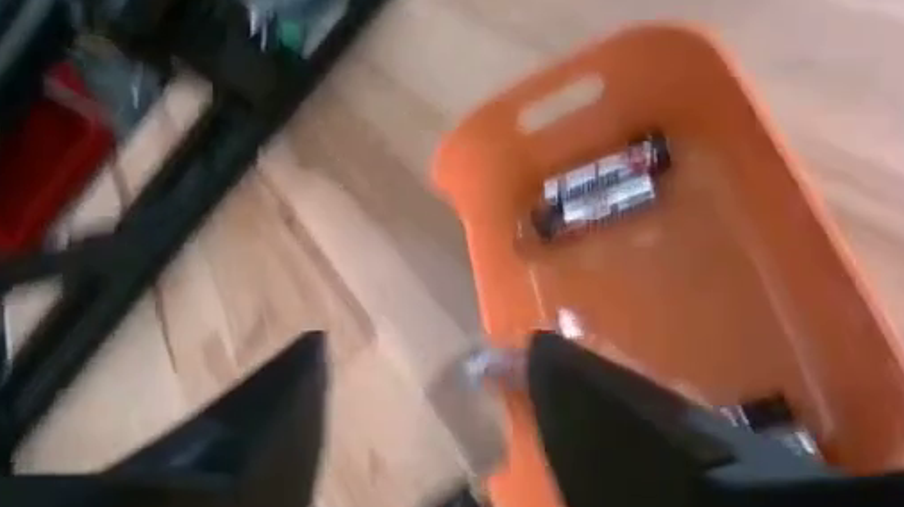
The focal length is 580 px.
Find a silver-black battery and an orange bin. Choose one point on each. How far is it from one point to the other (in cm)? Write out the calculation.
Silver-black battery: at (561, 216), depth: about 23.6 cm
Orange bin: at (713, 291), depth: about 20.4 cm
Offset in the image plane: about 5.2 cm
Depth offset = 23.6 - 20.4 = 3.2 cm
Total distance = sqrt(offset in the image plane^2 + depth offset^2) = sqrt(5.2^2 + 3.2^2) = 6.1 cm
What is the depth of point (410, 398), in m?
0.265
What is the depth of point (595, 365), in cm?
8.7
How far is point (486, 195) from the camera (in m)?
0.243
